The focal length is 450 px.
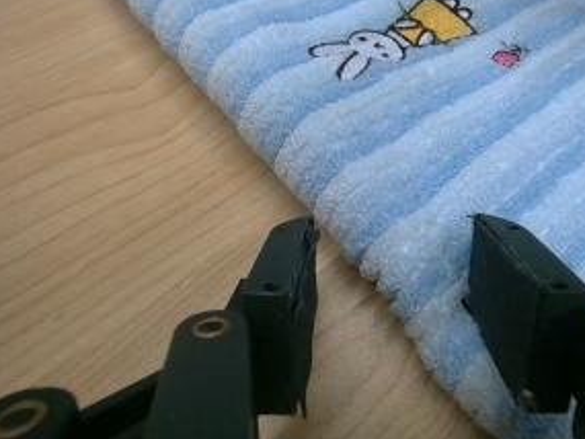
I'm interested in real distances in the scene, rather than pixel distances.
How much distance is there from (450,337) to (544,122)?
0.072 metres

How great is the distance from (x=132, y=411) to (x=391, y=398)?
2.33 inches

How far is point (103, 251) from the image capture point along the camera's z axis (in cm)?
13.0

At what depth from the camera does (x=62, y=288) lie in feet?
0.410

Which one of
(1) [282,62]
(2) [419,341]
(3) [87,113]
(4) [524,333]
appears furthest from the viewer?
(3) [87,113]

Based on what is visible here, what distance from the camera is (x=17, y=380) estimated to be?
4.47 inches

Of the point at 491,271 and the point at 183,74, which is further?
the point at 183,74

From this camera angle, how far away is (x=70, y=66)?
170 mm

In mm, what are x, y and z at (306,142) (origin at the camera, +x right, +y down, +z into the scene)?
(4, -21, 121)

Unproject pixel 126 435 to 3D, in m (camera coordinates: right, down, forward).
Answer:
(-0.023, 0.030, 0.065)

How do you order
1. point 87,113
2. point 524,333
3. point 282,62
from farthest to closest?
1. point 87,113
2. point 282,62
3. point 524,333

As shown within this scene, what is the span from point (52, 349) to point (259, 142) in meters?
0.075

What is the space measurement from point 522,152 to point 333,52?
6.3 centimetres

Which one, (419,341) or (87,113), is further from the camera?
(87,113)

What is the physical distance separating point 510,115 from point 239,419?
113 millimetres

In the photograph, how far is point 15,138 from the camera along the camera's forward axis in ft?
0.505

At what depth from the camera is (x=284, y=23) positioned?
142mm

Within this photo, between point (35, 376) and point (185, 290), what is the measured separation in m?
0.039

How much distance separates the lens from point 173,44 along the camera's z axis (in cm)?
15.2

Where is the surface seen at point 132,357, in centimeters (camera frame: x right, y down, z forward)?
(-3.9, 3.4, 11.3)

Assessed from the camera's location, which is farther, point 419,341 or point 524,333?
point 419,341

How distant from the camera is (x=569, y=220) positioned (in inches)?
3.65

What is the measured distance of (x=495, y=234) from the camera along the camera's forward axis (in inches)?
3.17
